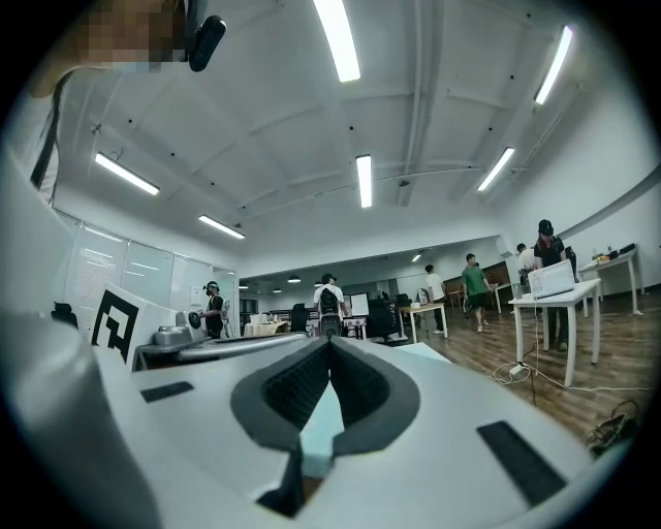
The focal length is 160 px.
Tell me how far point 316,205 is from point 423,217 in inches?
113.64

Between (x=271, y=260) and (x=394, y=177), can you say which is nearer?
(x=394, y=177)

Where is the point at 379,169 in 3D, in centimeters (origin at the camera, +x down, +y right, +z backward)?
(-189.8, 104.1, -287.2)

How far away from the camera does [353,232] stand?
4.073m

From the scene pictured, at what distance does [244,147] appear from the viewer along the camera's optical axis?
213.8 centimetres

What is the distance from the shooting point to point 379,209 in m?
4.038

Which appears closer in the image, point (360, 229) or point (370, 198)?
point (370, 198)

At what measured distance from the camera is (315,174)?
300.2 centimetres

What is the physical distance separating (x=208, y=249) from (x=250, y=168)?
101.98 inches

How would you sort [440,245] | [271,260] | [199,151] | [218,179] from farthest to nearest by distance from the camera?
[271,260]
[440,245]
[218,179]
[199,151]

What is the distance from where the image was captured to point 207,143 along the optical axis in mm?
1822

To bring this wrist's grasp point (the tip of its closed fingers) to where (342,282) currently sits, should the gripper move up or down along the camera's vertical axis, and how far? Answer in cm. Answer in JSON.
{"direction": "down", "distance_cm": 67.5}

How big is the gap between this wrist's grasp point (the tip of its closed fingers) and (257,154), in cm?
326.8

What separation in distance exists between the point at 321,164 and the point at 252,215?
174.2 cm

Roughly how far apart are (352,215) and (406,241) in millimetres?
1585

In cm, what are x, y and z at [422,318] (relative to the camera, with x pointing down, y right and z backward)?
(200.9, 330.6, -484.6)

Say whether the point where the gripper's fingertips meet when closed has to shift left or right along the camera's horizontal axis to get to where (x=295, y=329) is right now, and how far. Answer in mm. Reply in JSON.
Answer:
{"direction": "left", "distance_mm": 731}

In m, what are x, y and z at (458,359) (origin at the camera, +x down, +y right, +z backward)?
(1.406, 1.862, -1.652)

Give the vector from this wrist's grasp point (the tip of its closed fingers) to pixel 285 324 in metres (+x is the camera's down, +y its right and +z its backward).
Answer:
(1.404, -0.997, -3.280)

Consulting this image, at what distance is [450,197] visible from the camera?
3.547 meters

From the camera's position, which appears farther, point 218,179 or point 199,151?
point 218,179

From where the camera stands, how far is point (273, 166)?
2689 mm

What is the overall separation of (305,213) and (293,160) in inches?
69.19

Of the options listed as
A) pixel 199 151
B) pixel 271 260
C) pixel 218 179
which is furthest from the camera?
pixel 271 260

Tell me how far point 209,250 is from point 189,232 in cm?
72.9

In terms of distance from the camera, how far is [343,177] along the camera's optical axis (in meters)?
3.125

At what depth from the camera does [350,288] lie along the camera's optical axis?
5416 millimetres
